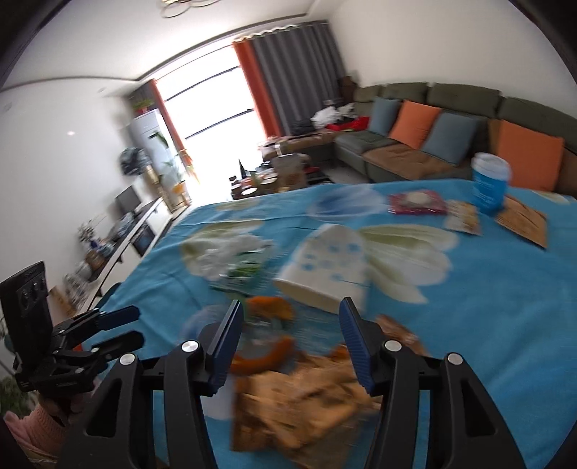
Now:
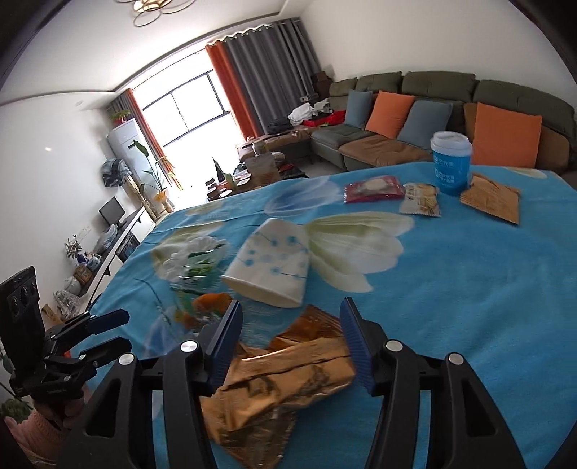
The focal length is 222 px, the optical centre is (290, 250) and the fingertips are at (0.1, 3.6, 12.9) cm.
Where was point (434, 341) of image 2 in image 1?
[477, 351]
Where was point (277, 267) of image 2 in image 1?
[338, 274]
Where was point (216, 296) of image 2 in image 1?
[271, 300]
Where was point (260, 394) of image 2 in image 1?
[337, 404]
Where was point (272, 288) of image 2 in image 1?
[334, 295]
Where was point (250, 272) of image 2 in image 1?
[309, 277]
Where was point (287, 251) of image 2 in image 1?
[347, 258]
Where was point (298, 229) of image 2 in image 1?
[357, 237]
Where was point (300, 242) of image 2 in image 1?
[361, 250]
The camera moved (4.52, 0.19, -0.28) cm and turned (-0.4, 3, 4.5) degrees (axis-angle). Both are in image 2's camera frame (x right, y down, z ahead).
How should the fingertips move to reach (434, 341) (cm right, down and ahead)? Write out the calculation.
Same point in image 1: (477, 351)
Lens distortion: too large to triangulate
Depth ≈ 12.4 cm
Right of the camera ≈ 10.2 cm
Down from the camera ≈ 6.5 cm
From the fingertips = (right, down, depth) − fingertips = (10.2, 6.5, 12.4) − (0.1, 3.6, 12.9) = (10.1, 2.9, -0.5) cm
Would closing now pinch that exact spot? no
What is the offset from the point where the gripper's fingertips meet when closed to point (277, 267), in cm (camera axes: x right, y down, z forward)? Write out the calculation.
Same point in image 1: (338, 274)
Lens distortion: small
Without the rotation = (338, 274) rotated by (0.4, -3, -4.5) degrees = (328, 269)
Shift in x = 328 − 277 = 51 px
Pixels from centre = 328 − 290 = 38 px
Depth = (focal length × move right − pixels from centre × move ahead) ÷ shift = (222 × 4.52 − 38 × (-0.28)) ÷ 51 = (1003.44 − (-10.64)) ÷ 51 = 1014.08 ÷ 51 = 19.9 cm
Right of the camera = (x − centre x) × depth ÷ focal length = (277 − 290) × 19.9 ÷ 222 = -1.2 cm
Down from the camera = (y − centre y) × depth ÷ focal length = (267 − 250) × 19.9 ÷ 222 = 1.5 cm
From the fingertips = (right, down, depth) − fingertips = (-1.2, 1.5, 19.9) − (0.1, 3.6, 12.9) = (-1.3, -2.1, 7.0) cm
Would closing now pinch that exact spot? no
